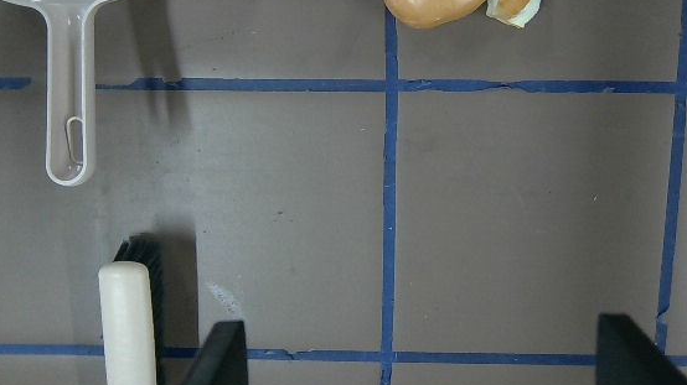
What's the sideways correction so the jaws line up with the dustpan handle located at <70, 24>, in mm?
Left: 229 mm.
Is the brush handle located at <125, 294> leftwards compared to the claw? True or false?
True.
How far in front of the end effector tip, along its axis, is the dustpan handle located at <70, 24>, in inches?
10.2 in.
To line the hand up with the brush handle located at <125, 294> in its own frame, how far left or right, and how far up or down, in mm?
Left: 205 mm, then down: 106 mm.
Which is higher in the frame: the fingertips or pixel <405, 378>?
The fingertips.
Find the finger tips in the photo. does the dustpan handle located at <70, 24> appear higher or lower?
Higher.
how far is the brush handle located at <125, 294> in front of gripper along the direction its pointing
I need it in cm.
27.6 cm.
